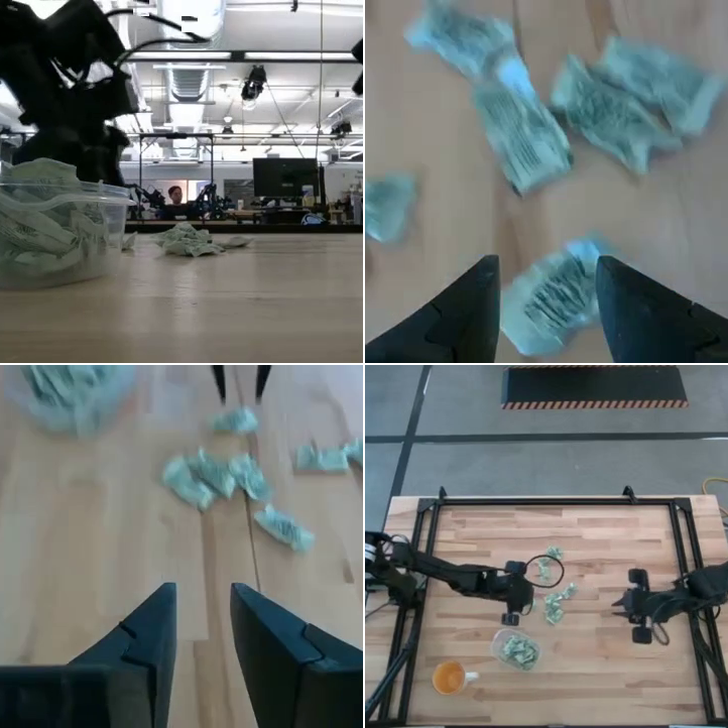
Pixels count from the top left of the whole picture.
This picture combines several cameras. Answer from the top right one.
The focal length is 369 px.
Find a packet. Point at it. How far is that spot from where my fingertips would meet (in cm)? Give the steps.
Where the fingertips would meet: at (550, 272), depth ≈ 11.0 cm
Packet: at (549, 297), depth ≈ 13.7 cm
Ahead = object depth − fingertip depth = 13.7 − 11.0 = 2.7 cm
Right of the fingertips ≈ 0.2 cm
Down from the fingertips ≈ 1.5 cm
Total distance = √(ahead² + right² + down²) = √(2.7² + 0.2² + 1.5²) = 3.1 cm
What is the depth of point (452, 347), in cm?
5.8
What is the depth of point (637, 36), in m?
0.16
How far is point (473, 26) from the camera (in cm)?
17.5
